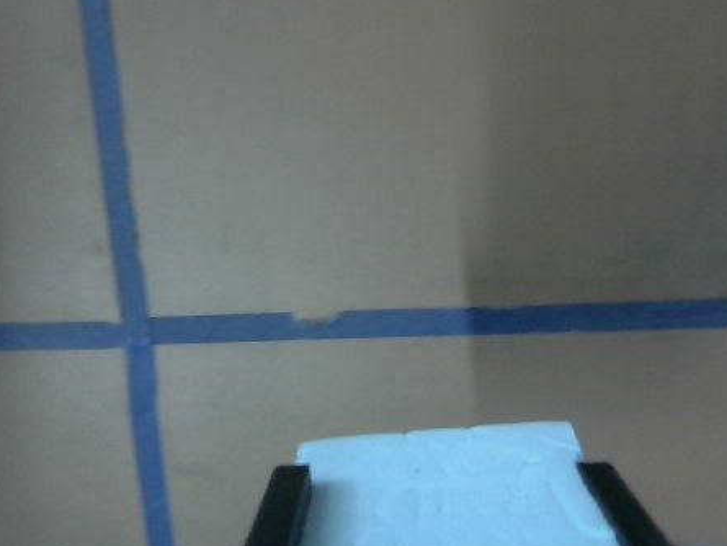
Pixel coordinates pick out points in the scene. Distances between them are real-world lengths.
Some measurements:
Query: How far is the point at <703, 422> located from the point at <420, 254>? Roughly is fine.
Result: 11 centimetres
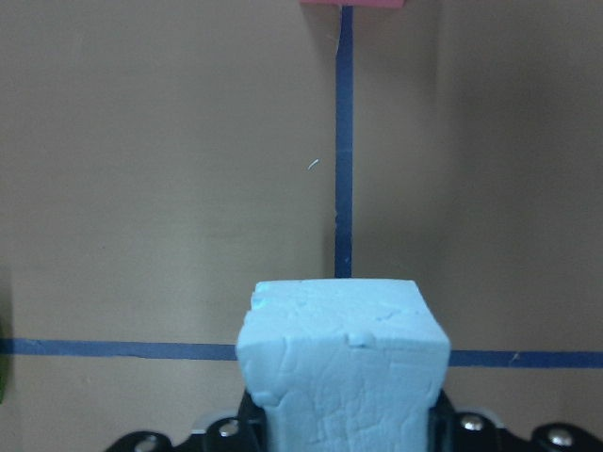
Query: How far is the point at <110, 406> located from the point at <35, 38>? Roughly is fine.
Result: 23 centimetres
